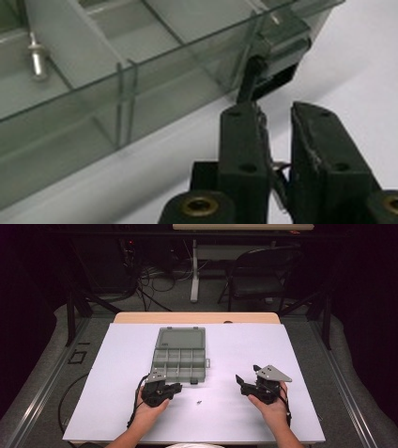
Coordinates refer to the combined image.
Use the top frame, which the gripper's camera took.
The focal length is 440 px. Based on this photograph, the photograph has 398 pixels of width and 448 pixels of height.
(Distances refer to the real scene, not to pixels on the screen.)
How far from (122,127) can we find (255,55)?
0.164ft

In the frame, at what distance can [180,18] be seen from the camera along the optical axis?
17.7cm

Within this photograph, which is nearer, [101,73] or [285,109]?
[101,73]

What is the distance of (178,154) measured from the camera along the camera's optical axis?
15.5 centimetres

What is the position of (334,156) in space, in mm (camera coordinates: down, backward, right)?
(8, -80, 25)

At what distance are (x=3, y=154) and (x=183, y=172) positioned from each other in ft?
0.195

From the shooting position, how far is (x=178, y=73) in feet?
0.438

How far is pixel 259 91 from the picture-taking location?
16.8cm

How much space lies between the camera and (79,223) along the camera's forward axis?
135 millimetres

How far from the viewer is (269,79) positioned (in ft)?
0.528

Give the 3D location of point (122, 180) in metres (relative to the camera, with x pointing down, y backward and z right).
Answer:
(0.023, -0.146, -0.025)

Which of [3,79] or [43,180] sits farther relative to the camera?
[3,79]

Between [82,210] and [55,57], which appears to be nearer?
[82,210]

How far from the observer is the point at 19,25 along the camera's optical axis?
0.559ft

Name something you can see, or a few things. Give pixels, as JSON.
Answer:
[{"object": "small silver screw", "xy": [279, 174]}]

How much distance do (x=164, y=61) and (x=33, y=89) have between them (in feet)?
0.194

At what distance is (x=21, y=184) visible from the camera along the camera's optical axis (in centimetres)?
12.8
